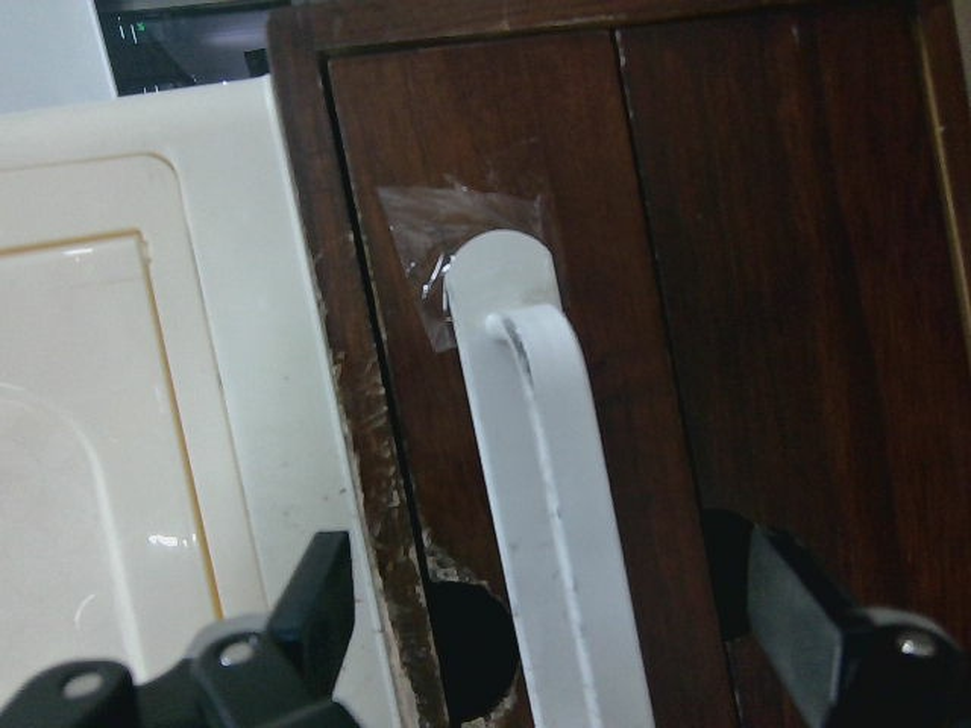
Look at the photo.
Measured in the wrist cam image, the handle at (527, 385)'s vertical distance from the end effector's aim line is 3.2 cm up.
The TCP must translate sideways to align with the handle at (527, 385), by 0.5 cm left.
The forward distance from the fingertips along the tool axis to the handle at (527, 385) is 0.9 cm.
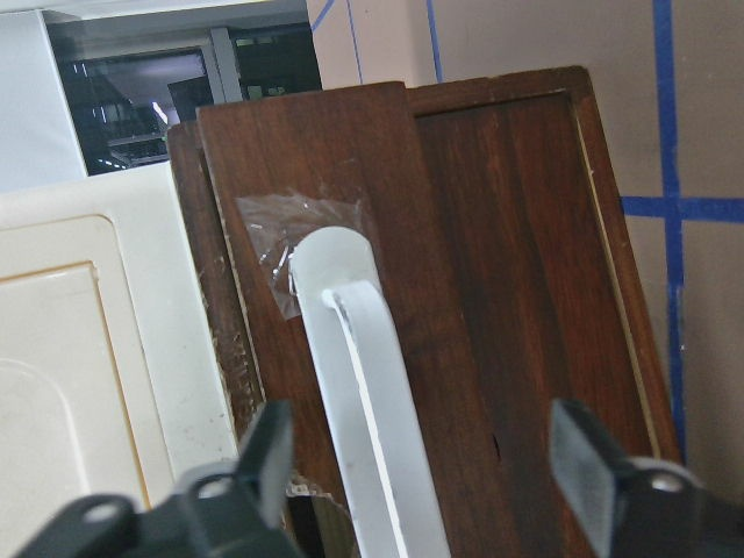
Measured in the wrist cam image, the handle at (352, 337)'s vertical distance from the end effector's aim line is 2.1 cm up.
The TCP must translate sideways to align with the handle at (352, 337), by 2.0 cm left.
